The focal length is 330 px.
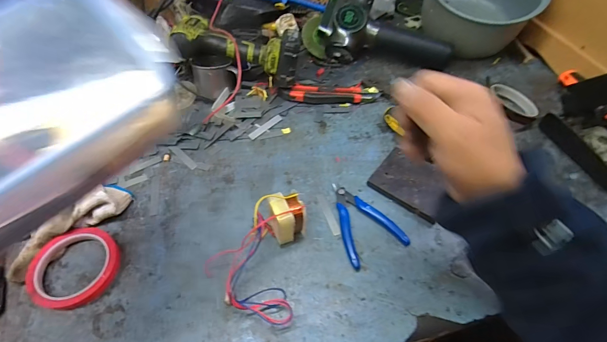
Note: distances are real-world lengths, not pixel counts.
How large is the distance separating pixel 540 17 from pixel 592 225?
0.574 metres

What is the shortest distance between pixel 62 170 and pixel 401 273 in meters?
0.357

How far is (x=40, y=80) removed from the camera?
24.7 centimetres

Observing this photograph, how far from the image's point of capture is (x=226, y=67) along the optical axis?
1.840ft

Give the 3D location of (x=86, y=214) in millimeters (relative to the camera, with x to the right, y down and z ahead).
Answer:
(-290, 58, 444)

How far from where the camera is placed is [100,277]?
40.0 cm

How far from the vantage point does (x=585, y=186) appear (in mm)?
475

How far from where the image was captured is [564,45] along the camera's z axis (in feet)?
2.004

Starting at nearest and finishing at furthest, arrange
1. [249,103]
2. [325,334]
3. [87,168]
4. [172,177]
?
[87,168] → [325,334] → [172,177] → [249,103]

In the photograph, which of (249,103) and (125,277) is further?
(249,103)

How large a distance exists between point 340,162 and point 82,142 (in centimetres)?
35.7

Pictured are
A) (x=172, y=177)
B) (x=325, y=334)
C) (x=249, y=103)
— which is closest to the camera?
(x=325, y=334)

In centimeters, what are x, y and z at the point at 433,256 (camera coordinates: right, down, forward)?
(16.3, 10.7, 41.7)

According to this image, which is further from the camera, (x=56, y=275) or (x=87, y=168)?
(x=56, y=275)

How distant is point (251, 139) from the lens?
21.44 inches

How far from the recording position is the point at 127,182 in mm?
499

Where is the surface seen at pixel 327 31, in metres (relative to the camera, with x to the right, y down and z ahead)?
(0.046, -0.262, 0.626)

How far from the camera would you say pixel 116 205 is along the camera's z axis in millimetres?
447

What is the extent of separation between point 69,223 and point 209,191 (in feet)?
0.585

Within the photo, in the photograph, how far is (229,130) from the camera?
21.62 inches

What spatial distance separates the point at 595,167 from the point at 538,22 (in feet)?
1.120

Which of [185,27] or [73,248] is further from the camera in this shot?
[185,27]

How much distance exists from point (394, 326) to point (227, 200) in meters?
0.269
